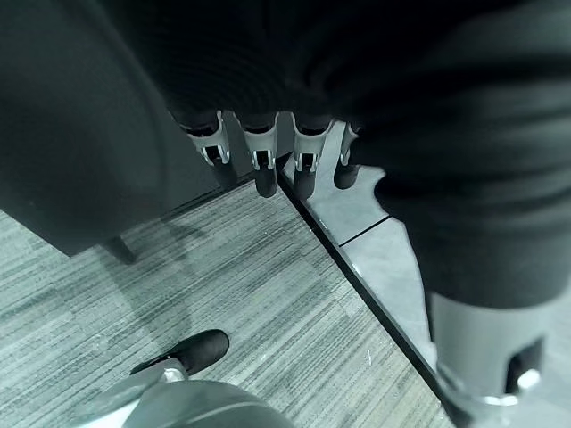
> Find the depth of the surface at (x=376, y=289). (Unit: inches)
Around 28.0 inches
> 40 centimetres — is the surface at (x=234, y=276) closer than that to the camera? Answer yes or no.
No
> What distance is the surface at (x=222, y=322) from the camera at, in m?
Around 0.578 metres
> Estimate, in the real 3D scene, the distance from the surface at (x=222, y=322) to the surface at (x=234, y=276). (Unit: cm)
Around 9.6 centimetres
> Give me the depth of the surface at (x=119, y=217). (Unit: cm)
Around 30.3 centimetres
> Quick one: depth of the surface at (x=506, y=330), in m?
Around 0.069 metres
